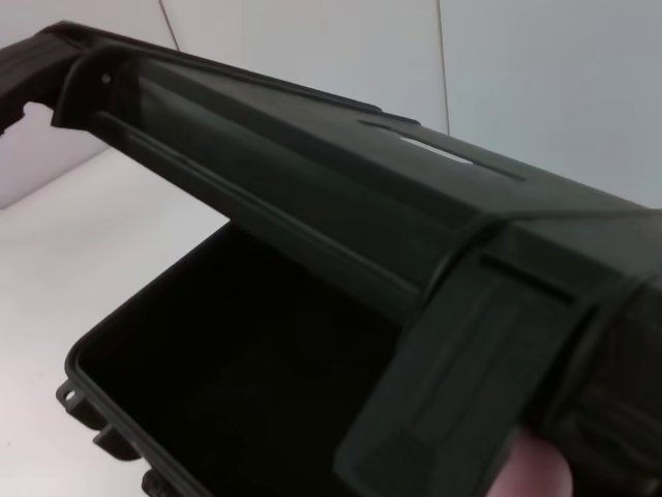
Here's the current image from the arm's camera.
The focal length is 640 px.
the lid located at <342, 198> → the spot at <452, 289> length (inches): 1.4
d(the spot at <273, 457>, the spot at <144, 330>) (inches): 3.8
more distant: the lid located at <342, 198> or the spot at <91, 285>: spot at <91, 285>
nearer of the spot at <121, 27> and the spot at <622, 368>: spot at <622, 368>
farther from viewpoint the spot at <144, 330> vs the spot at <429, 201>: spot at <144, 330>
